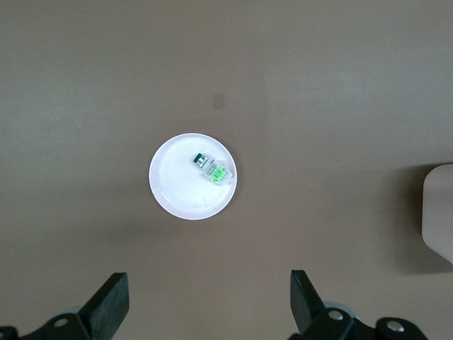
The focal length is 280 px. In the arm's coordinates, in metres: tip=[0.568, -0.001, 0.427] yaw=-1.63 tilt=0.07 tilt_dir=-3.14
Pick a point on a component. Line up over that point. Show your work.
Component: pixel (212, 169)
Spot straight below the gripper: (223, 172)
Gap right in the picture ≈ -0.021 m
Gap up in the picture ≈ 0.007 m
Picture right, in the arm's axes = (cos(yaw), sin(yaw)) = (cos(-1.63), sin(-1.63)) = (-0.059, -0.998)
Picture up, in the arm's axes = (-sin(yaw), cos(yaw)) = (0.998, -0.059)
Move = gap right × picture right + gap up × picture up = -0.021 × (-0.059, -0.998) + 0.007 × (0.998, -0.059) = (0.008, 0.021) m
Target = tip + move = (0.568, -0.001) + (0.008, 0.021) = (0.576, 0.020) m
Distance to move = √(0.008² + 0.021²) = 0.022 m
Lined up to begin with (within 0.02 m)? 0.022 ≥ 0.02, so no
